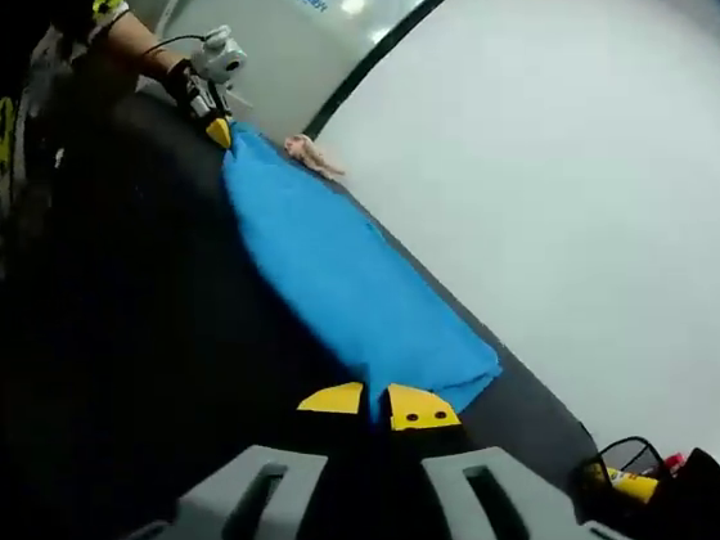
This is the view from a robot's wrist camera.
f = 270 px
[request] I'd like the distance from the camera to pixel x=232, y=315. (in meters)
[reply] That's 0.135 meters.
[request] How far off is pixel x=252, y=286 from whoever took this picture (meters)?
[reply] The camera is 0.166 meters from pixel x=252, y=286.
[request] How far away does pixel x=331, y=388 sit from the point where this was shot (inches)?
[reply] I'd estimate 4.0 inches.
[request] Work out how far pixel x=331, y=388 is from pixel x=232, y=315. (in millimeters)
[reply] 70 millimeters
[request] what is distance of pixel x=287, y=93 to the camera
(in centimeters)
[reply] I'd say 87.7 centimeters.
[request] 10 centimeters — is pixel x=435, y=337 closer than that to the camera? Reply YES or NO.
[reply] NO.
